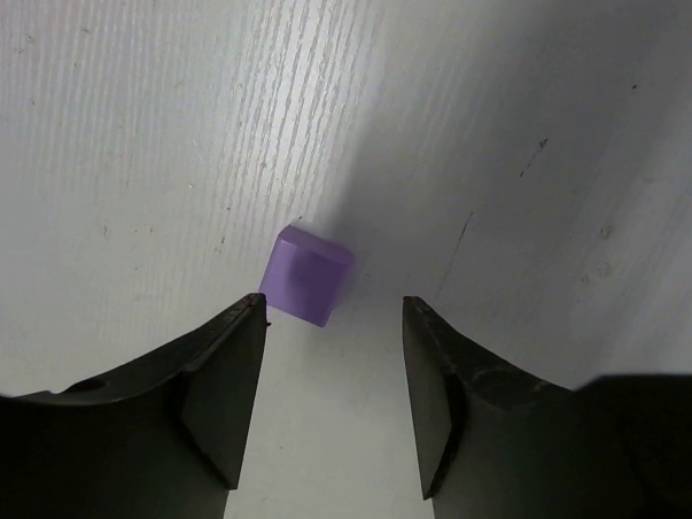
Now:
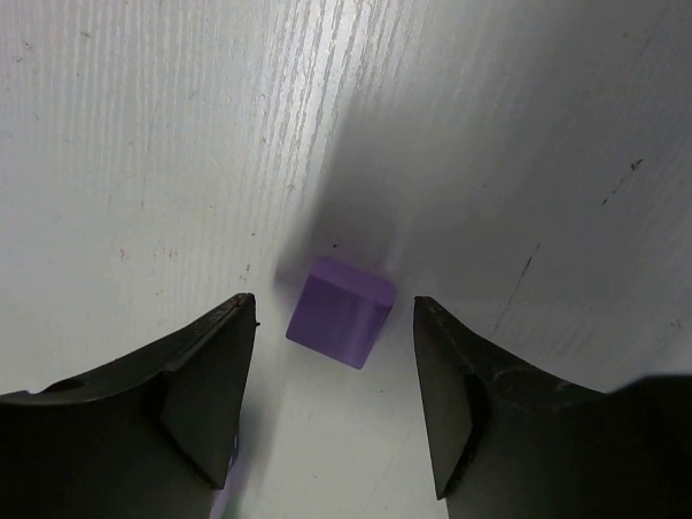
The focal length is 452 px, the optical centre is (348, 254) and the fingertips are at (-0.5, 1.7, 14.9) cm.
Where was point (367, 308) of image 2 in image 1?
[328, 271]
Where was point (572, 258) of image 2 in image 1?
[499, 224]
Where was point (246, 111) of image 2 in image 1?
[225, 98]
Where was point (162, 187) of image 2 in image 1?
[146, 166]
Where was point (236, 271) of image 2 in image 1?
[212, 244]
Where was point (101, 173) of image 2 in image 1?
[90, 154]
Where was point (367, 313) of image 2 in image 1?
[328, 276]
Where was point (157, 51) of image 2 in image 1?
[149, 45]
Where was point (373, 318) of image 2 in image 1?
[333, 280]
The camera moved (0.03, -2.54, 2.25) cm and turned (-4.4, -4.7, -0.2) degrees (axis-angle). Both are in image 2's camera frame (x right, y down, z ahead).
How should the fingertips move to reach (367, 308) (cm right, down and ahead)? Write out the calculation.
In image 1: (328, 271)
Lens distortion: small
Without the rotation = (328, 271) rotated by (4.4, 4.7, 0.2) degrees = (365, 236)
Shift in y = 236 - 308 = -72 px
Pixels from centre = 236 - 254 = -18 px
Depth = (focal length × move down - pixels from centre × move ahead) / shift = (452 × (-2.54) - (-18) × 2.25) / (-72) = (-1148.08 - (-40.5)) / (-72) = -1107.58 / (-72) = 15.4 cm
Right of the camera = (x - centre x) × depth / focal length = (367 - 348) × 15.4 / 452 = 0.6 cm
Down from the camera = (y - centre y) × depth / focal length = (308 - 254) × 15.4 / 452 = 1.8 cm
From the fingertips = (right, down, depth) - fingertips = (0.6, 1.8, 15.4) - (-0.5, 1.7, 14.9) = (1.1, 0.1, 0.5) cm
Would closing now pinch that exact spot? yes
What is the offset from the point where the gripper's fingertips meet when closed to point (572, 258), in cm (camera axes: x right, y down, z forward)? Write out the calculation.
In image 1: (499, 224)
Lens distortion: small
Without the rotation = (499, 224) rotated by (4.4, 4.7, 0.2) degrees = (543, 188)
Shift in y = 188 - 258 = -70 px
Pixels from centre = 188 - 254 = -66 px
Depth = (focal length × move down - pixels from centre × move ahead) / shift = (452 × (-2.54) - (-66) × 2.25) / (-70) = (-1148.08 - (-148.5)) / (-70) = -999.58 / (-70) = 14.3 cm
Right of the camera = (x - centre x) × depth / focal length = (572 - 348) × 14.3 / 452 = 7.1 cm
Down from the camera = (y - centre y) × depth / focal length = (258 - 254) × 14.3 / 452 = 0.1 cm
From the fingertips = (right, down, depth) - fingertips = (7.1, 0.1, 14.3) - (-0.5, 1.7, 14.9) = (7.6, -1.6, -0.6) cm
Would closing now pinch that exact spot? no
